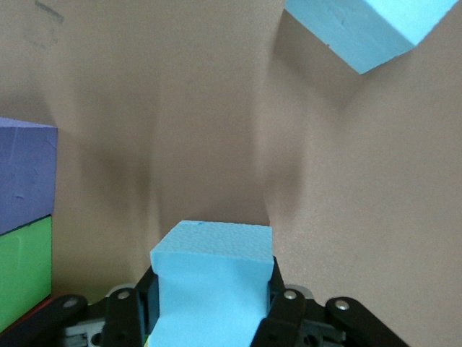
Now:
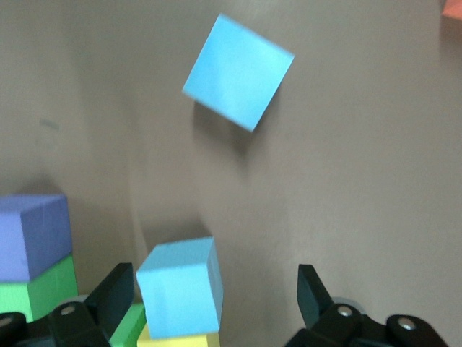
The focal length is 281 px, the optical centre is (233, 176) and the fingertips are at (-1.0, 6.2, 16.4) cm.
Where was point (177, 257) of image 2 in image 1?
[218, 242]
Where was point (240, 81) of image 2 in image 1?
out of view
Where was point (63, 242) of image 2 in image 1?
[40, 196]
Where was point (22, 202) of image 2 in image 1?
out of view
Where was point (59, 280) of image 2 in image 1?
[24, 253]
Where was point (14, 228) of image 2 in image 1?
out of view
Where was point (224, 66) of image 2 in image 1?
out of view
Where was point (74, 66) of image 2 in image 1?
out of view
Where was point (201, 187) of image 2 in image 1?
[264, 147]
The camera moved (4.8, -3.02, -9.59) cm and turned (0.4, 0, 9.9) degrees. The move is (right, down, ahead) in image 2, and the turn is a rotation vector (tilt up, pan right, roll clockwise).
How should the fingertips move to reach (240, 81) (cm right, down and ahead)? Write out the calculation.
In image 1: out of view, so can't triangulate
Estimated depth ~ 20.0 cm
Right of the camera = (x - centre x) * depth / focal length = (240 - 233) * 20.0 / 281 = 0.5 cm
Down from the camera = (y - centre y) * depth / focal length = (81 - 176) * 20.0 / 281 = -6.8 cm
Offset = (right, down, depth) - fingertips = (0.5, -6.8, 20.0) - (-1.0, 6.2, 16.4) = (1.5, -13.0, 3.6) cm
Between the fingers? no
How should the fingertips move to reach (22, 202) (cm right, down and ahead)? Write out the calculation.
In image 1: out of view, so can't triangulate
Estimated depth ~ 25.3 cm
Right of the camera ~ -19.3 cm
Down from the camera ~ 2.4 cm
Offset = (right, down, depth) - fingertips = (-19.3, 2.4, 25.3) - (-1.0, 6.2, 16.4) = (-18.3, -3.8, 8.9) cm
Between the fingers? no
